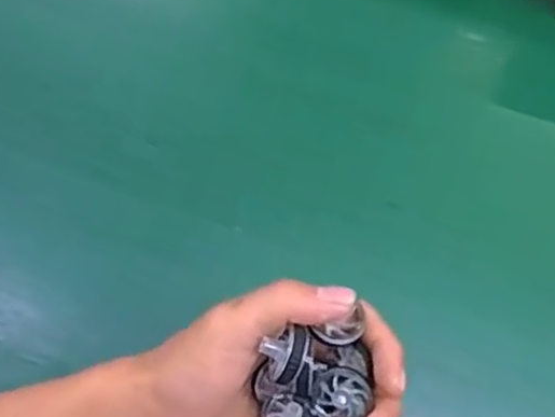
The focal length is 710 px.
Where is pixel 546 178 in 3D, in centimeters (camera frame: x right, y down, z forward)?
(21.1, -2.5, 59.5)

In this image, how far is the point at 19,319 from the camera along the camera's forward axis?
37.4 centimetres

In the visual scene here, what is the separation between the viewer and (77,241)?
65.5 centimetres

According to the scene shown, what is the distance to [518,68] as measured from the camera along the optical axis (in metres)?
0.55

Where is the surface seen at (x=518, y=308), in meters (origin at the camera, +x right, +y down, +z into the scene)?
(0.197, 0.083, 0.622)

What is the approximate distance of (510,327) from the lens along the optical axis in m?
0.63

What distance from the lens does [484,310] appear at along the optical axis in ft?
2.05

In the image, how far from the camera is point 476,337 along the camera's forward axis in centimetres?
63.1

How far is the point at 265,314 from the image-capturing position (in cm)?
30.7

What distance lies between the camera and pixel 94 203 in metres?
0.64

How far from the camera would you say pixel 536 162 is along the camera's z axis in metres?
0.59

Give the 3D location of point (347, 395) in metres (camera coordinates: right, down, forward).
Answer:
(0.029, 0.082, 0.321)

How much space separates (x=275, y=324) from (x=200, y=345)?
0.109 ft
